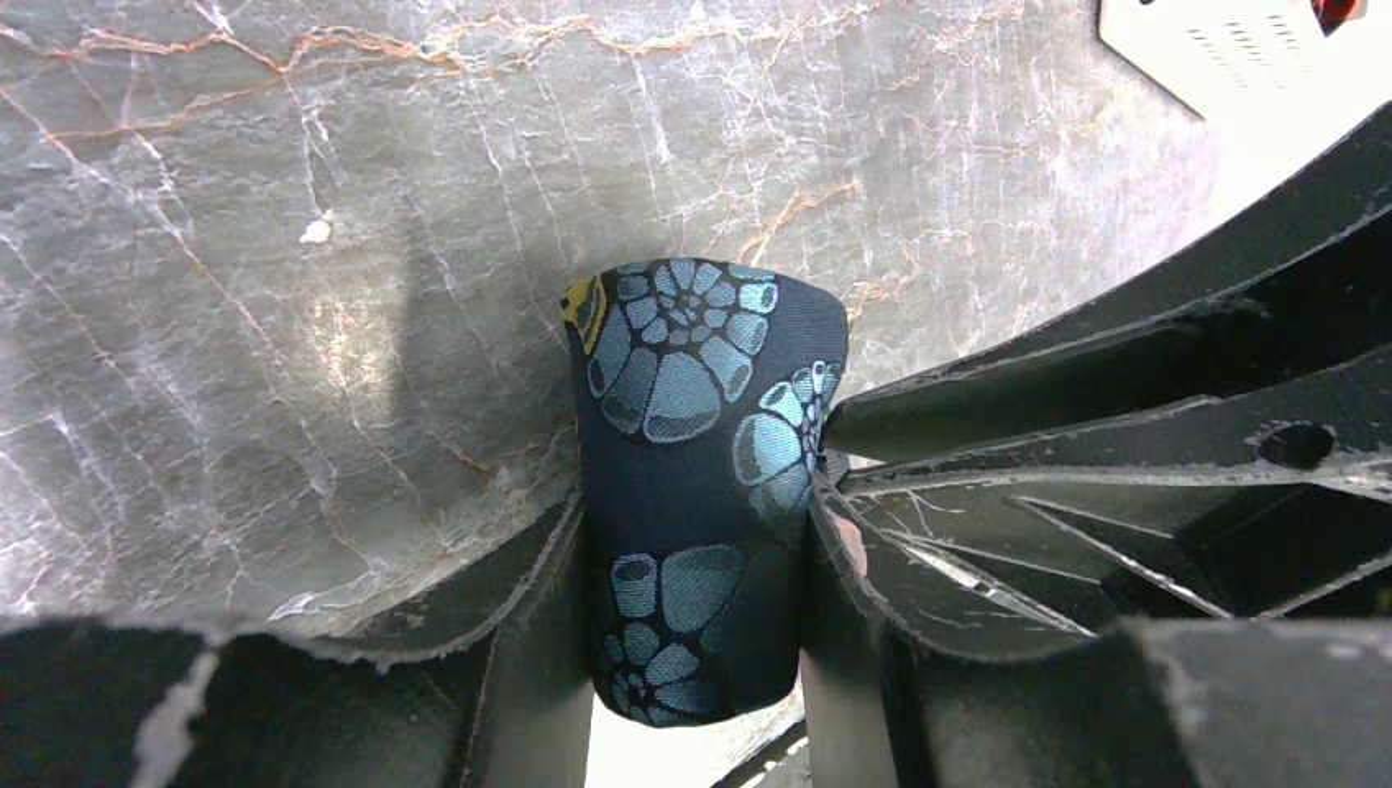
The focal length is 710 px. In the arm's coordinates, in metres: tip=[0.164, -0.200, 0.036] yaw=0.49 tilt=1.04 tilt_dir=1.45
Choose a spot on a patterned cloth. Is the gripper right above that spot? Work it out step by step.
Patterned cloth: at (708, 340)
Spot straight below the gripper: (614, 466)
Error right in the picture ≈ -0.026 m (as if seen from straight overhead; perspective puts the point's pixel right of the landing spot)
Error up in the picture ≈ 0.031 m
Picture right, in the arm's axes = (cos(yaw), sin(yaw)) = (cos(0.49), sin(0.49)) = (0.882, 0.471)
Picture up, in the arm's axes = (-sin(yaw), cos(yaw)) = (-0.471, 0.882)
Move = error right · picture right + error up · picture up = -0.026 · (0.882, 0.471) + 0.031 · (-0.471, 0.882) = (-0.038, 0.015) m
Goal = tip + move = (0.164, -0.200) + (-0.038, 0.015) = (0.126, -0.185) m
Length of the move = √((-0.038)² + 0.015²) = 0.041 m
Lined up (within 0.02 m)? 0.041 ≥ 0.02, so no
